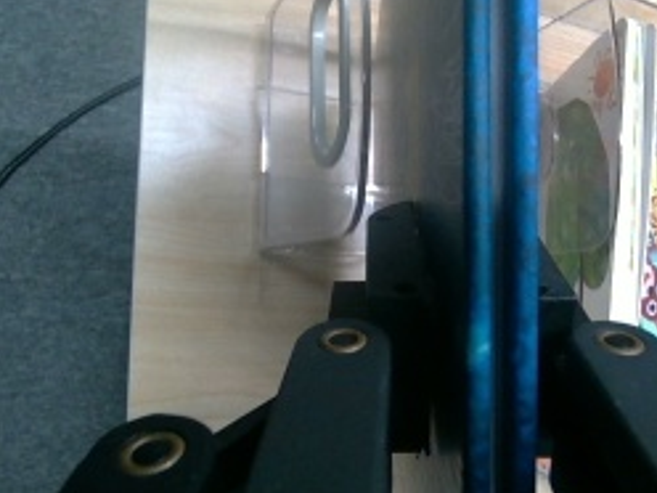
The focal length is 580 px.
pixel column 327, row 231 observed depth: 36.1cm
depth of pixel column 488, row 353: 6.8cm
pixel column 358, row 348 depth estimate: 7.6cm
pixel column 589, row 197 vs pixel column 78, row 54 nearer: pixel column 589, row 197
camera-nearest of pixel column 22, row 163 and pixel column 147, row 173: pixel column 147, row 173
